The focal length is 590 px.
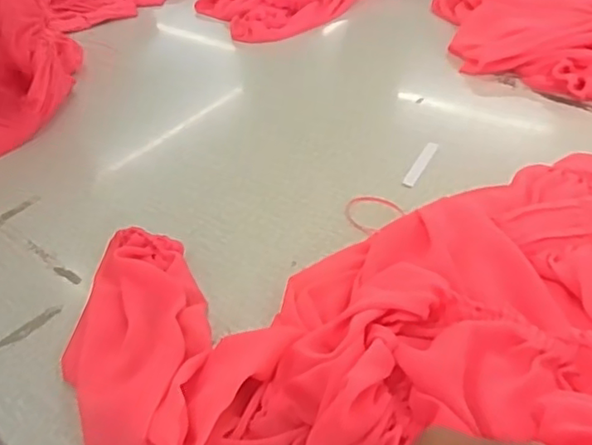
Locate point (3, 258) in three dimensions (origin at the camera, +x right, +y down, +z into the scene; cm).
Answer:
(-30.2, 3.9, 58.4)

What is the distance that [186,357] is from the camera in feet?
1.56

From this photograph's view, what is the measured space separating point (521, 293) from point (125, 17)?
846 millimetres

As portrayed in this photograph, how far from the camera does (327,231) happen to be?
626 millimetres

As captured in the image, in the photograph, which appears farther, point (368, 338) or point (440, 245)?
point (440, 245)

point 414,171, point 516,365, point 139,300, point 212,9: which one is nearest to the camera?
point 516,365

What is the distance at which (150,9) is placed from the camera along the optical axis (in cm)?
110.8

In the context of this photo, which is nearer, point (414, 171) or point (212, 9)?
point (414, 171)

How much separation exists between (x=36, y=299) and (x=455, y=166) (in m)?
0.47

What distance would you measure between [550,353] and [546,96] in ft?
1.44

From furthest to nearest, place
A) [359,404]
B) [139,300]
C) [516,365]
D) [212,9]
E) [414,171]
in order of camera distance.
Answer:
[212,9]
[414,171]
[139,300]
[516,365]
[359,404]

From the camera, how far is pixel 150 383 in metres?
0.45

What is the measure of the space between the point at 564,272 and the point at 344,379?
0.24m

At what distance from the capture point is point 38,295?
54.6cm

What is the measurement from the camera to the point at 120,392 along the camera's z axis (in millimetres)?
450

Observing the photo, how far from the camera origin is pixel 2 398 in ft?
1.54

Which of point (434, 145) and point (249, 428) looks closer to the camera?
point (249, 428)

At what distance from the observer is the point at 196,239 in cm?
61.8

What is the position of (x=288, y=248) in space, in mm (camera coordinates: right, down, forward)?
(-9, 25, 611)

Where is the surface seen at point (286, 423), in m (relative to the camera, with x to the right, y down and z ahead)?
(-0.009, 0.141, 0.442)

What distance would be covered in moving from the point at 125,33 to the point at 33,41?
35.6cm

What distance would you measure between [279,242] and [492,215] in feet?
0.66

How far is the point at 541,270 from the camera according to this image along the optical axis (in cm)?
55.7
